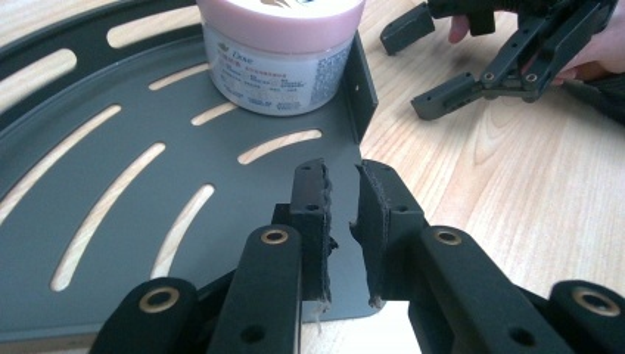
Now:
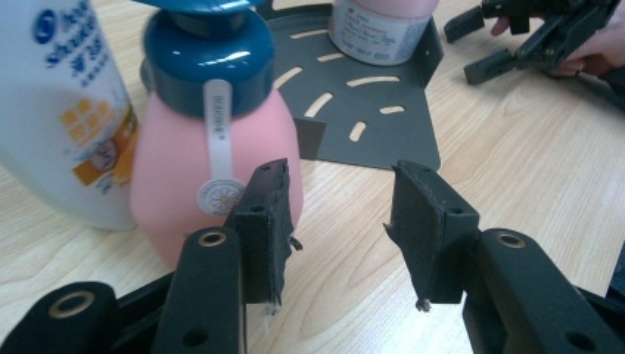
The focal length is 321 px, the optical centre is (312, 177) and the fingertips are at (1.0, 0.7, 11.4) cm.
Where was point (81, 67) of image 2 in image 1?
out of view
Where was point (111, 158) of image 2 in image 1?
out of view
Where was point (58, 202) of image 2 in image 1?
out of view
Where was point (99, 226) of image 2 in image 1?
out of view
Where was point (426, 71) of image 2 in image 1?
[360, 116]
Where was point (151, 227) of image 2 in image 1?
out of view
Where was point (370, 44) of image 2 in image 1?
[267, 93]
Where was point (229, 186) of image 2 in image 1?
out of view
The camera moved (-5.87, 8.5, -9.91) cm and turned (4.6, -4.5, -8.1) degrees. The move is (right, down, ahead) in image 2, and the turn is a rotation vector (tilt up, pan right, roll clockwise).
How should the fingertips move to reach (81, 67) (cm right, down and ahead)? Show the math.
Same point in image 1: out of view, so can't triangulate
Depth ≈ 11.2 cm
Right of the camera ≈ -8.2 cm
Down from the camera ≈ -3.9 cm
Offset = (right, down, depth) − fingertips = (-8.2, -3.9, 11.2) − (1.0, 0.7, 11.4) = (-9.2, -4.6, -0.2) cm
Between the fingers? no
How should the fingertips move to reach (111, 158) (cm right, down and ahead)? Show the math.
Same point in image 1: out of view, so can't triangulate
Depth ≈ 14.3 cm
Right of the camera ≈ -9.1 cm
Down from the camera ≈ -0.8 cm
Offset = (right, down, depth) − fingertips = (-9.1, -0.8, 14.3) − (1.0, 0.7, 11.4) = (-10.1, -1.5, 2.9) cm
Between the fingers? no
